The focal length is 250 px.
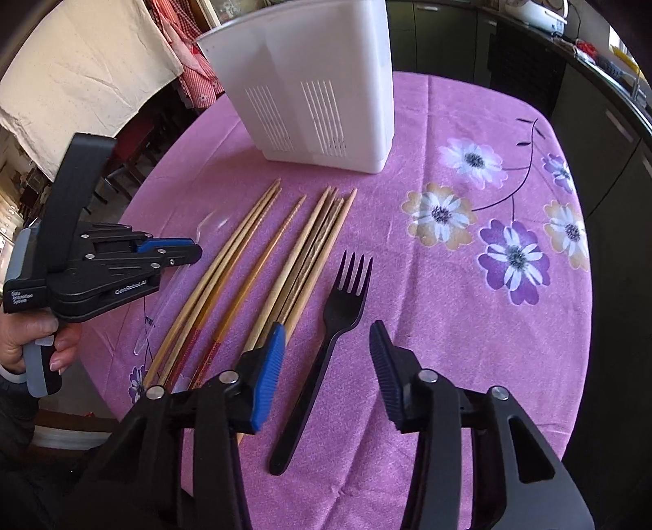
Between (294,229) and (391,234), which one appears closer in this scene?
(391,234)

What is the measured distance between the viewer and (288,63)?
0.127 m

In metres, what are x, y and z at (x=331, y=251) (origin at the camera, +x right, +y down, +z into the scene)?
(0.006, -0.013, 0.191)

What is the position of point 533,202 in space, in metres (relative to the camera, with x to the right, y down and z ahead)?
(0.197, -0.063, 0.168)

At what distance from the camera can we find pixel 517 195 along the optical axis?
17.4cm

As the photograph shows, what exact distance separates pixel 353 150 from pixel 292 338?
15.7 cm

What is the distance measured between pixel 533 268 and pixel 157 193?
440 millimetres

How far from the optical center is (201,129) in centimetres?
34.3

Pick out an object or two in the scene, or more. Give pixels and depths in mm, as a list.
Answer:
- white holder (318, 82): 137 mm
- black fork (330, 338): 161 mm

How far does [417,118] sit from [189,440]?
395mm

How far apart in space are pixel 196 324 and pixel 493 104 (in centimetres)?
44.4

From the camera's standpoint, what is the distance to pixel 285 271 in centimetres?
18.8

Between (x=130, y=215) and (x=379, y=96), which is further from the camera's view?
(x=130, y=215)

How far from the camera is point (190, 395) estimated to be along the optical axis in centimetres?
7.1

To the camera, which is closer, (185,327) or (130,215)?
(185,327)

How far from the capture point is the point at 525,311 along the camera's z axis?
0.138 m

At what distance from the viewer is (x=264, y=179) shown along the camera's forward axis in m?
0.243

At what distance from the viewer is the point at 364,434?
0.133m
